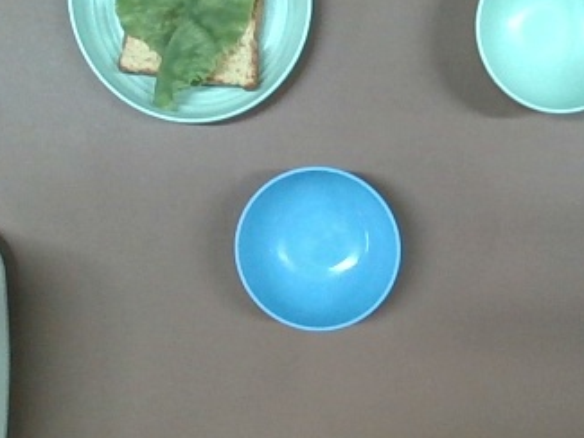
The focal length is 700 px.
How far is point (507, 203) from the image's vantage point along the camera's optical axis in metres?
0.60

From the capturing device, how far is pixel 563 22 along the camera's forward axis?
566mm

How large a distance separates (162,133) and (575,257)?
0.38m

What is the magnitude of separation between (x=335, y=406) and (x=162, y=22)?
0.37 meters

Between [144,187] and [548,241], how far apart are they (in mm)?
361

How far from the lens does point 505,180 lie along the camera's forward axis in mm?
597

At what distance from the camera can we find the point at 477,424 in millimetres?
626

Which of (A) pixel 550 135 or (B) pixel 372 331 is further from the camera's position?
(B) pixel 372 331

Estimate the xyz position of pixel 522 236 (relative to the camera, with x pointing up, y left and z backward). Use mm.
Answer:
(-15, -204, -601)

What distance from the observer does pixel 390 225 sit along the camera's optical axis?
577 mm

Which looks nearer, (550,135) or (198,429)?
(550,135)

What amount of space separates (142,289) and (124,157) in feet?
0.40

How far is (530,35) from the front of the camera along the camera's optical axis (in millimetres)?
570

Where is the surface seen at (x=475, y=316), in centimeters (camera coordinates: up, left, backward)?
(-8.9, -16.6, -61.5)

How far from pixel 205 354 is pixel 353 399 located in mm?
142

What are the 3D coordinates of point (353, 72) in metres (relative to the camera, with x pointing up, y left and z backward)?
(0.125, -0.053, -0.600)

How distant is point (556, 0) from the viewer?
563 millimetres

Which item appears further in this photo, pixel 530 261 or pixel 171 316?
pixel 171 316

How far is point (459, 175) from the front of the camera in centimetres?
60.1

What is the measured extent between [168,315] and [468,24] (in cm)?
36.9

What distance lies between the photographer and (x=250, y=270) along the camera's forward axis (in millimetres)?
594
